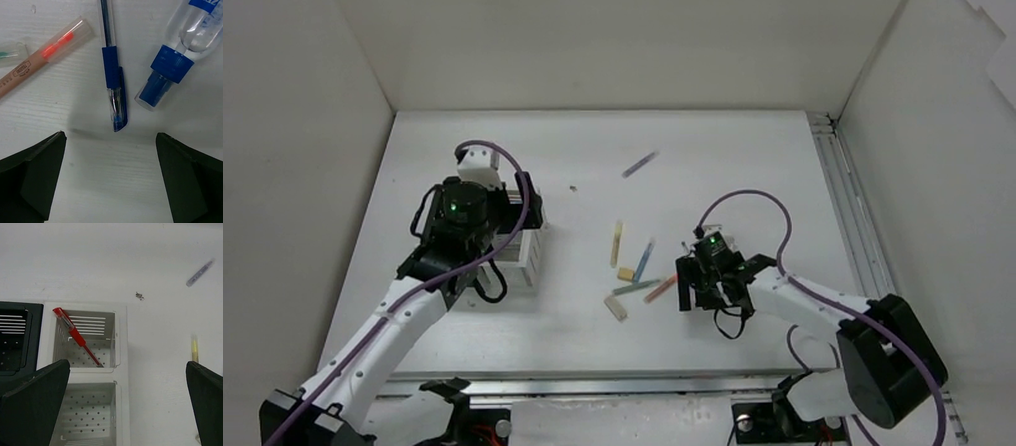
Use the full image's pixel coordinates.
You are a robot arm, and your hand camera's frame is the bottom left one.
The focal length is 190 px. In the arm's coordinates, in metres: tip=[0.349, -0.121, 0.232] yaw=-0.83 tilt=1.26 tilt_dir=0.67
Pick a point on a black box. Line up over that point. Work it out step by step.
Black box: at (32, 339)
Spot straight below the gripper: (113, 382)
Error right in the image: about -0.098 m
Error up in the image: about 0.047 m
Image right, in the arm's axes = (cos(yaw), sin(yaw)) = (cos(-0.83), sin(-0.83)) = (0.675, -0.738)
Image up, in the arm's axes = (-sin(yaw), cos(yaw)) = (0.738, 0.675)
Move = error right * image right + error up * image up = -0.098 * (0.675, -0.738) + 0.047 * (0.738, 0.675) = (-0.031, 0.104) m
New position = tip + move = (0.349, -0.121) + (-0.031, 0.104) = (0.318, -0.017) m
Length of the move = sqrt((-0.031)^2 + 0.104^2) = 0.109 m
Lined up already (within 0.02 m)? 0.109 >= 0.02, so no
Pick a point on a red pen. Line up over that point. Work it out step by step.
Red pen: at (76, 338)
Spot straight below the gripper: (113, 382)
Error right in the image: about -0.050 m
Error up in the image: about 0.061 m
Image right, in the arm's axes = (cos(yaw), sin(yaw)) = (cos(-0.83), sin(-0.83)) = (0.675, -0.738)
Image up, in the arm's axes = (-sin(yaw), cos(yaw)) = (0.738, 0.675)
Move = error right * image right + error up * image up = -0.050 * (0.675, -0.738) + 0.061 * (0.738, 0.675) = (0.011, 0.078) m
New position = tip + move = (0.349, -0.121) + (0.011, 0.078) = (0.360, -0.043) m
Length of the move = sqrt(0.011^2 + 0.078^2) = 0.079 m
Lined up already (within 0.02 m)? 0.079 >= 0.02, so no
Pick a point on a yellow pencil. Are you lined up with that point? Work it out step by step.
Yellow pencil: at (195, 350)
Spot straight below the gripper: (113, 382)
Error right in the image: about 0.183 m
Error up in the image: about 0.095 m
Image right, in the arm's axes = (cos(yaw), sin(yaw)) = (cos(-0.83), sin(-0.83)) = (0.675, -0.738)
Image up, in the arm's axes = (-sin(yaw), cos(yaw)) = (0.738, 0.675)
Move = error right * image right + error up * image up = 0.183 * (0.675, -0.738) + 0.095 * (0.738, 0.675) = (0.194, -0.071) m
New position = tip + move = (0.349, -0.121) + (0.194, -0.071) = (0.543, -0.192) m
Length of the move = sqrt(0.194^2 + (-0.071)^2) = 0.207 m
Lined up (within 0.02 m)? 0.207 >= 0.02, so no
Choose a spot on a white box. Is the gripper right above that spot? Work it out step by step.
White box: at (122, 339)
Spot straight below the gripper: (113, 382)
Error right in the image: about 0.007 m
Error up in the image: about 0.054 m
Image right, in the arm's axes = (cos(yaw), sin(yaw)) = (cos(-0.83), sin(-0.83)) = (0.675, -0.738)
Image up, in the arm's axes = (-sin(yaw), cos(yaw)) = (0.738, 0.675)
Move = error right * image right + error up * image up = 0.007 * (0.675, -0.738) + 0.054 * (0.738, 0.675) = (0.045, 0.031) m
New position = tip + move = (0.349, -0.121) + (0.045, 0.031) = (0.394, -0.090) m
Length of the move = sqrt(0.045^2 + 0.031^2) = 0.055 m
Lined up (within 0.02 m)? 0.055 >= 0.02, so no
